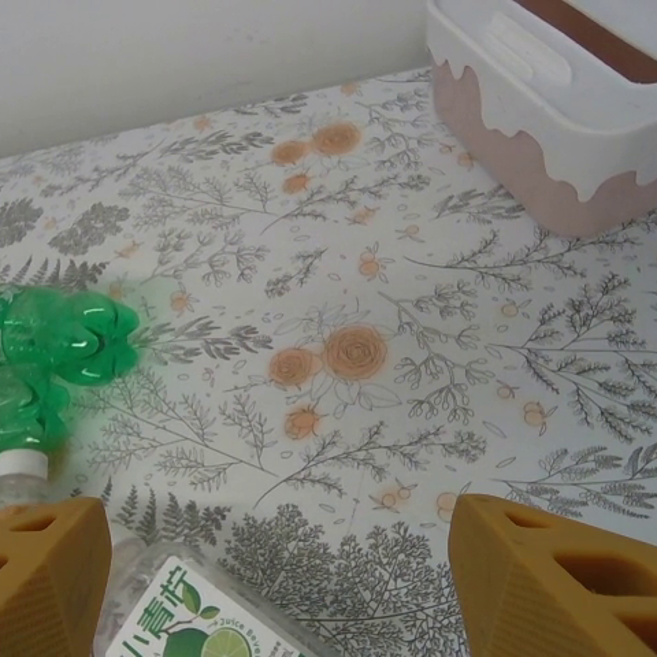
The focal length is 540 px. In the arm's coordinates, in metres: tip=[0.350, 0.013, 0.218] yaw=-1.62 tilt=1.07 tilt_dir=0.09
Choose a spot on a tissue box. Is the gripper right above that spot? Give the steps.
Tissue box: at (576, 110)
Where the gripper would land: (388, 627)
Gap right in the picture ≈ 0.135 m
Gap up in the picture ≈ 0.228 m
Picture right, in the arm's axes = (cos(yaw), sin(yaw)) = (cos(-1.62), sin(-1.62)) = (-0.049, -0.999)
Picture up, in the arm's axes = (-sin(yaw), cos(yaw)) = (0.999, -0.049)
Move = gap right · picture right + gap up · picture up = 0.135 · (-0.049, -0.999) + 0.228 · (0.999, -0.049) = (0.221, -0.146) m
New position = tip + move = (0.350, 0.013) + (0.221, -0.146) = (0.571, -0.133) m
Distance to move = √(0.221² + (-0.146)²) = 0.265 m
Lined up (within 0.02 m)? 0.265 ≥ 0.02, so no
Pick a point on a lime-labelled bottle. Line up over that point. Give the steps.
Lime-labelled bottle: at (193, 617)
Where the gripper would land: (388, 627)
Gap right in the picture ≈ -0.082 m
Gap up in the picture ≈ 0.003 m
Picture right, in the arm's axes = (cos(yaw), sin(yaw)) = (cos(-1.62), sin(-1.62)) = (-0.049, -0.999)
Picture up, in the arm's axes = (-sin(yaw), cos(yaw)) = (0.999, -0.049)
Move = gap right · picture right + gap up · picture up = -0.082 · (-0.049, -0.999) + 0.003 · (0.999, -0.049) = (0.007, 0.082) m
New position = tip + move = (0.350, 0.013) + (0.007, 0.082) = (0.357, 0.095) m
Distance to move = √(0.007² + 0.082²) = 0.082 m
Lined up before moving (within 0.02 m)? 0.082 ≥ 0.02, so no
